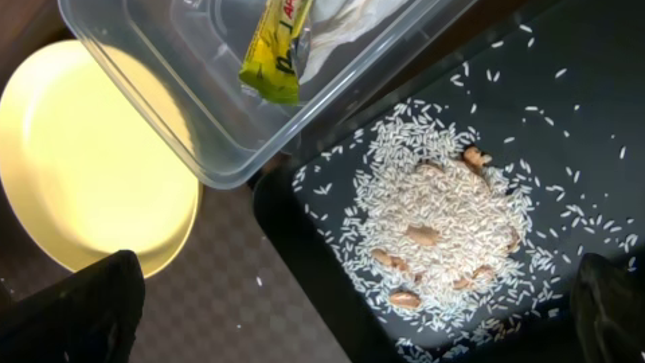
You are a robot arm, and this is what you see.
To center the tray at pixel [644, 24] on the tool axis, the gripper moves 0.15 m to the right and 0.03 m up.
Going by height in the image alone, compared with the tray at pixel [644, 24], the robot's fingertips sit lower.
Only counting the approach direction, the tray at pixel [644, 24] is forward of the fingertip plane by 0.16 m.
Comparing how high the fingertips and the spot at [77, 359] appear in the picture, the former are higher.
